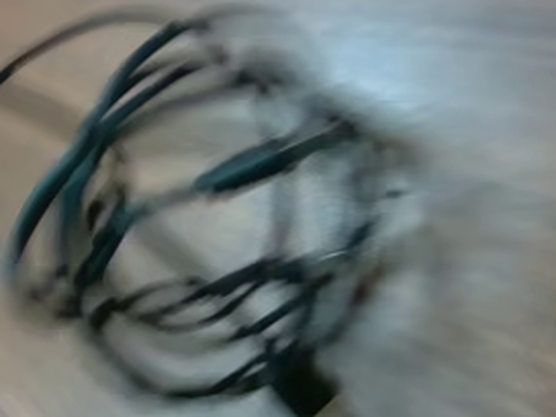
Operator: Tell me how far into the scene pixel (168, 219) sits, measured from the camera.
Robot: It's roughly 32.3 cm from the lens.
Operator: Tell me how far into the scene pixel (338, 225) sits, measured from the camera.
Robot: It's roughly 26.3 cm from the lens.
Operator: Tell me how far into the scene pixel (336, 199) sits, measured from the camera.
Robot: It's roughly 26.7 cm from the lens.
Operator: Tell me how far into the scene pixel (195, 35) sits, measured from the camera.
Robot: It's roughly 34.1 cm from the lens.
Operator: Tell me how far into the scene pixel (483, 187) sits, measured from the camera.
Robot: It's roughly 23.1 cm from the lens.
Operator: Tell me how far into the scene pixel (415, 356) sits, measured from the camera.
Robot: It's roughly 23.1 cm from the lens.
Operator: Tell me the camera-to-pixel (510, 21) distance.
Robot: Looks like 23.9 cm.
